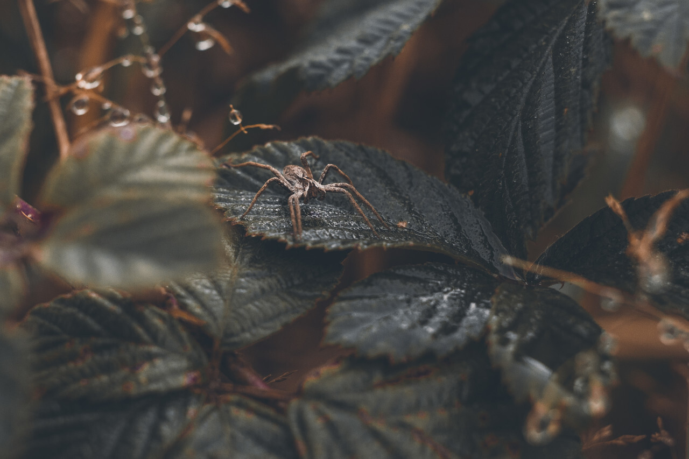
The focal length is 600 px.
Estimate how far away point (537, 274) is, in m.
0.11
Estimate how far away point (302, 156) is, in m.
0.12
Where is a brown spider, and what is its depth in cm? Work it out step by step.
Pixel: (308, 189)
Edges: (229, 166), (386, 223)
Apparent span = sqrt((386 - 229)^2 + (223 - 166)^2) = 167 px
Actual span ≈ 3.3 cm
Depth = focal length * actual span / apparent span = 600 * 3.3 / 167 = 11.9 cm
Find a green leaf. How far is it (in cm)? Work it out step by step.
Pixel: (343, 224)
Edges: (219, 174), (498, 240)
Apparent span = sqrt((498 - 219)^2 + (240 - 174)^2) = 287 px
Actual span ≈ 5.6 cm
Depth = focal length * actual span / apparent span = 600 * 5.6 / 287 = 11.7 cm
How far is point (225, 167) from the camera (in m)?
0.12
